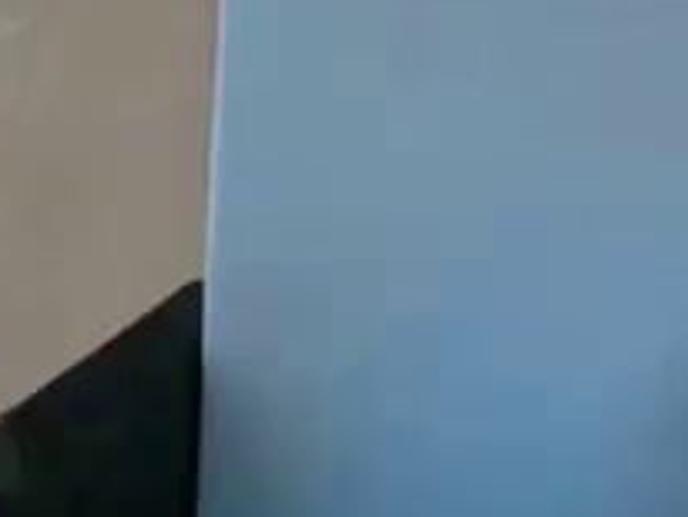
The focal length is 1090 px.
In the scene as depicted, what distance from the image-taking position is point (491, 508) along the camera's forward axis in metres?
0.083

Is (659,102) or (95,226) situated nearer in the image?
(659,102)

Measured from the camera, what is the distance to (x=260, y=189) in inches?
3.47

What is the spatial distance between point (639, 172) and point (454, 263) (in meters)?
0.017

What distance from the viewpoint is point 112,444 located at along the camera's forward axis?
0.257 feet

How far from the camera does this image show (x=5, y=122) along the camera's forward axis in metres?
0.144

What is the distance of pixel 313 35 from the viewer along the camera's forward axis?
0.091 m

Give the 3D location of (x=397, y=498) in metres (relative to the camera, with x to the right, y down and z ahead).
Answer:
(0.004, 0.018, 0.083)

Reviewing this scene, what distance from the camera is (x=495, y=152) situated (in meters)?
0.089

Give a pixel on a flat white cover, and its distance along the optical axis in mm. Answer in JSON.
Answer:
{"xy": [488, 65], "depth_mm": 90}

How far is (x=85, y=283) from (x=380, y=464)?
0.217 feet

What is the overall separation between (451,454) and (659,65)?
0.037 metres

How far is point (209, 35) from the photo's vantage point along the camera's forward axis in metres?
0.144

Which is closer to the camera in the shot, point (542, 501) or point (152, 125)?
point (542, 501)

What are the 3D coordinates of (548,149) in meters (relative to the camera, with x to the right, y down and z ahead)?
(0.017, -0.009, 0.089)

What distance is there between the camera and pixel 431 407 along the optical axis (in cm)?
8.4
